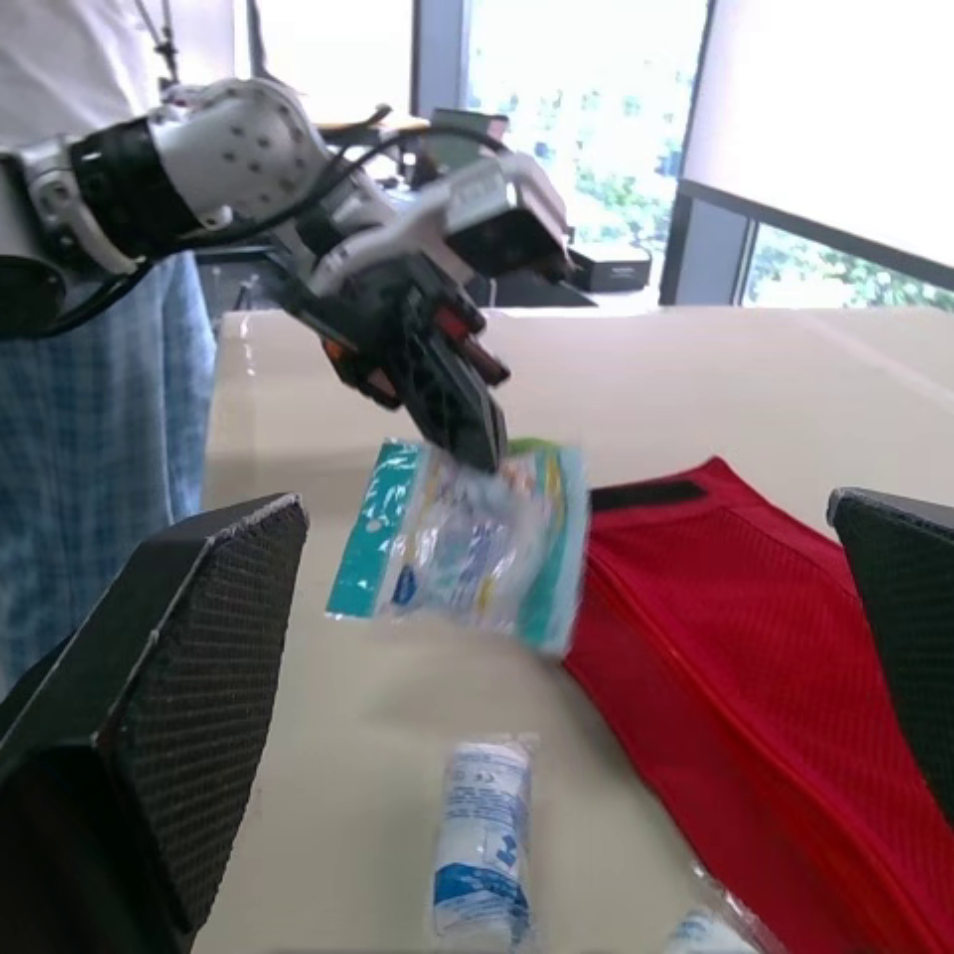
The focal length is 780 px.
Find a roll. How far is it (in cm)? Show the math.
Position in the image: (481, 845)
Endpoints: (438, 843), (528, 844)
Apparent size = sqrt((528 - 438)^2 + (844 - 843)^2) = 90 px
True size ≈ 2.7 cm
Depth = focal length * true size / apparent size = 780 * 2.7 / 90 = 23.4 cm
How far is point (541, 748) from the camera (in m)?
0.30
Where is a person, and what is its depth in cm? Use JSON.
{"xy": [68, 458], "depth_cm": 75.6}
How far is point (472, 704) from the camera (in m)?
0.31
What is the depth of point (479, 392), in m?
0.33
